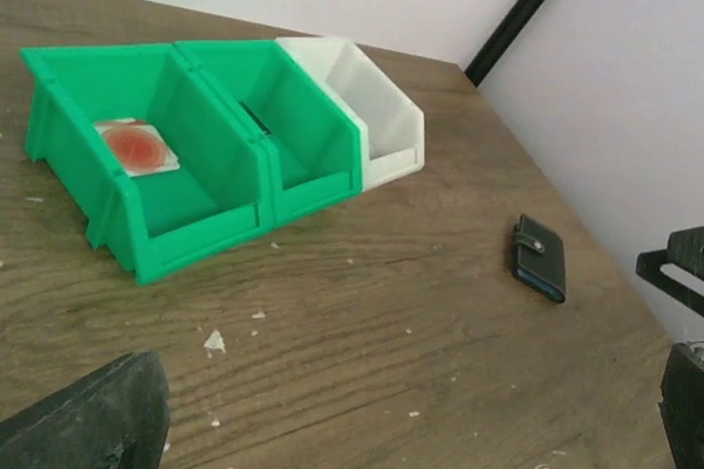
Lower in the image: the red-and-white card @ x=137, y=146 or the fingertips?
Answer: the fingertips
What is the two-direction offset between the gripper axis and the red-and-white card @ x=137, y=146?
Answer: 9.3in to the left, 3.5in down
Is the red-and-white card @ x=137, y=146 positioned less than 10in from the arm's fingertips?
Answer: no
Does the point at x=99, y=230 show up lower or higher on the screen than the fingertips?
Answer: higher
